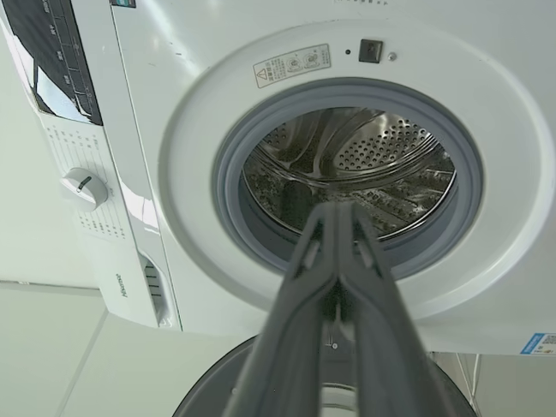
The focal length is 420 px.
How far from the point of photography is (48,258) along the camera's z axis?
1.516m

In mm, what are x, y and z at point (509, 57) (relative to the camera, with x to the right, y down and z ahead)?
(219, -144, 372)

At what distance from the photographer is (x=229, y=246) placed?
61.8 centimetres

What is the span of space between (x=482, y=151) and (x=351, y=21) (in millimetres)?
214

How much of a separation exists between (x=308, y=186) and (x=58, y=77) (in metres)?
0.585

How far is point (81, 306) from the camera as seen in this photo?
1532mm

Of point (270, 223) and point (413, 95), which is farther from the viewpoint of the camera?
point (270, 223)

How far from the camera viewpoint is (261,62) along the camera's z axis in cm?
42.7

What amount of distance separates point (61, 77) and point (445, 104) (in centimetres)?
40.7

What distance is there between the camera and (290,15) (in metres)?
0.376

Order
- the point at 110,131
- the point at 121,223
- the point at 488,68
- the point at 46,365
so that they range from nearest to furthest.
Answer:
the point at 488,68 < the point at 110,131 < the point at 121,223 < the point at 46,365

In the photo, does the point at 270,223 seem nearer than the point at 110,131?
No

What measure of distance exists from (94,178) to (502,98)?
485 mm

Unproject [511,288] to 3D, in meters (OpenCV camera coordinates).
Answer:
(0.337, 0.116, 0.581)

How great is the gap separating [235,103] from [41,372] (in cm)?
124.7

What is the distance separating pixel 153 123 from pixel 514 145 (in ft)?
1.322

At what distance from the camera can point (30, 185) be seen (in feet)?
4.253

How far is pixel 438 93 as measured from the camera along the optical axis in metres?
0.425

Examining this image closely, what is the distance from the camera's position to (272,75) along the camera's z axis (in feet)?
1.436

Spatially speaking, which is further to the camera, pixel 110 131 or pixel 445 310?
pixel 445 310

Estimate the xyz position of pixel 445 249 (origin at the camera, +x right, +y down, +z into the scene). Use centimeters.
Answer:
(23.4, 5.7, 57.1)

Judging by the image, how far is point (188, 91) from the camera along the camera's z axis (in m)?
0.443

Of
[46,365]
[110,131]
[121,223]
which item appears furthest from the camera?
[46,365]
